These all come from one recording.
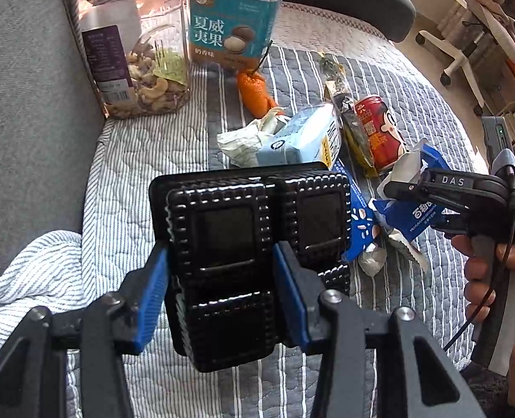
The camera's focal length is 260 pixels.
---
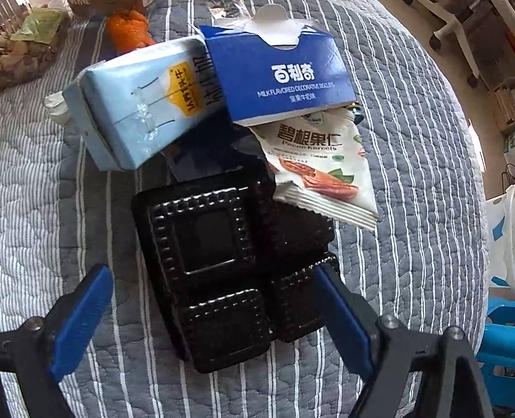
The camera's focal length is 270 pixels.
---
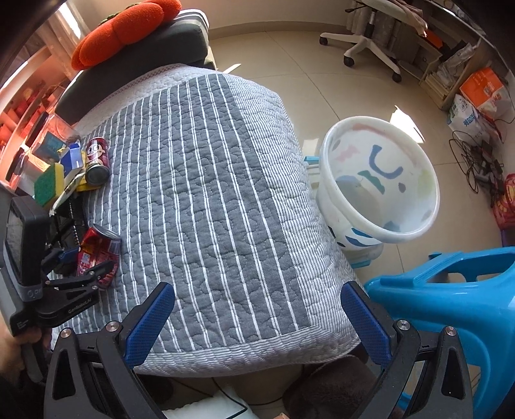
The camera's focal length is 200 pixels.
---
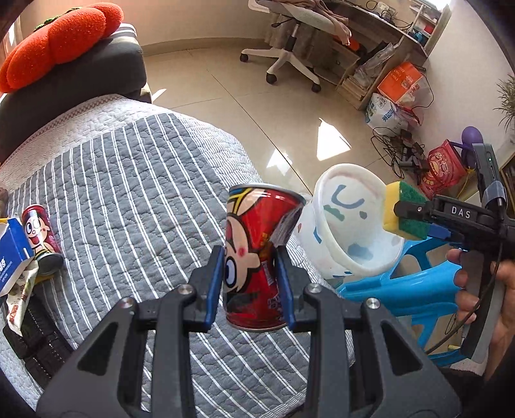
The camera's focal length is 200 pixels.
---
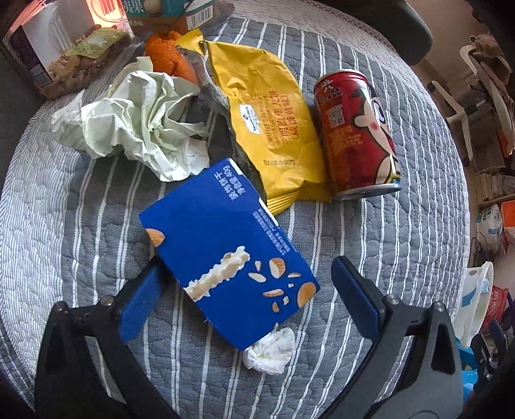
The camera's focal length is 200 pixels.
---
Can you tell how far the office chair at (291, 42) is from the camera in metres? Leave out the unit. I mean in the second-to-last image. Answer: 0.940
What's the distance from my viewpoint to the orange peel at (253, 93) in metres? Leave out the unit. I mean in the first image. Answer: 0.253
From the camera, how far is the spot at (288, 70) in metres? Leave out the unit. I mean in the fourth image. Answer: 1.155
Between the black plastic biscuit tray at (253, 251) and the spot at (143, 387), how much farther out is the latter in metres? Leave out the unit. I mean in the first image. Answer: 0.052
